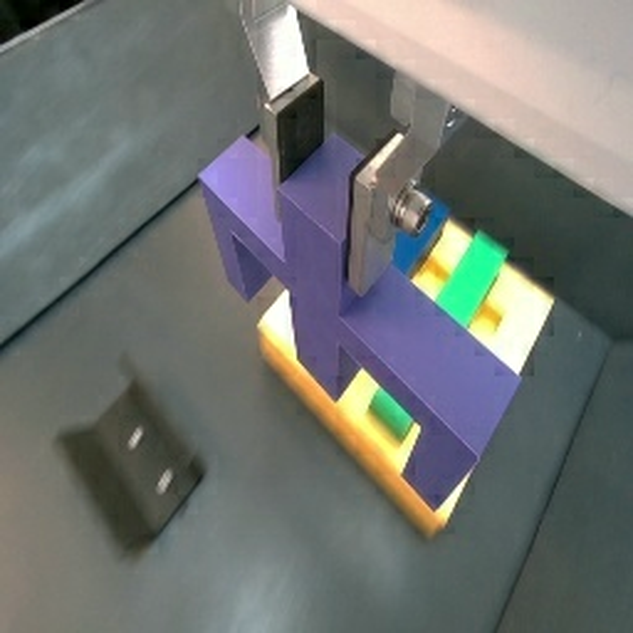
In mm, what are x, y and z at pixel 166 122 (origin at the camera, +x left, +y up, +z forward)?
(202, 206, 544)

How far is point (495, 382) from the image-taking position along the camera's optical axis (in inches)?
5.79

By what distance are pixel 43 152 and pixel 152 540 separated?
371 mm

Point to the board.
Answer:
[394,478]

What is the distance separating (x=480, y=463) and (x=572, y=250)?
0.715ft

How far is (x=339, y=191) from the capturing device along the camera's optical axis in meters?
0.14

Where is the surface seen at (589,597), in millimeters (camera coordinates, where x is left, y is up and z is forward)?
(-224, -169, 307)

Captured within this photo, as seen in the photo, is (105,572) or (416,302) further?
(105,572)

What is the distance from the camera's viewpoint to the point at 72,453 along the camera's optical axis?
37.1cm

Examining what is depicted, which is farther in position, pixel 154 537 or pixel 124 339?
pixel 124 339

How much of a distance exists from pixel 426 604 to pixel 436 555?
1.35 inches

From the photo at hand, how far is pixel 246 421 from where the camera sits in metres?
0.42

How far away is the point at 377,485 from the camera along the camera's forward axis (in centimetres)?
39.1

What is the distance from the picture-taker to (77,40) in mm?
480

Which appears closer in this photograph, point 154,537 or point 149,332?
point 154,537

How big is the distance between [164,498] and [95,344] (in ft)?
0.57

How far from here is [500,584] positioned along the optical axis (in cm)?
35.4

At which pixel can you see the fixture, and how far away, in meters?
[132, 448], 0.399 meters

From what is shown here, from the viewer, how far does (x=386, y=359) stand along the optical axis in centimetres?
15.3
